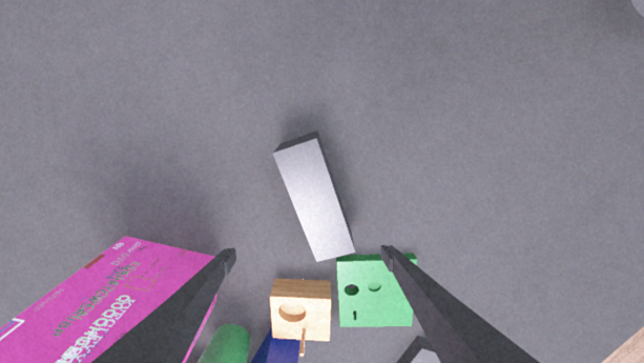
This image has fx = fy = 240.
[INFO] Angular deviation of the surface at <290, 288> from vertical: 0°
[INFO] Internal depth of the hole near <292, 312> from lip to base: 0.4 in
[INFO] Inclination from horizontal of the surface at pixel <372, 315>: 0°
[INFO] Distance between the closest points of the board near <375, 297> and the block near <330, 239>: 1.1 in
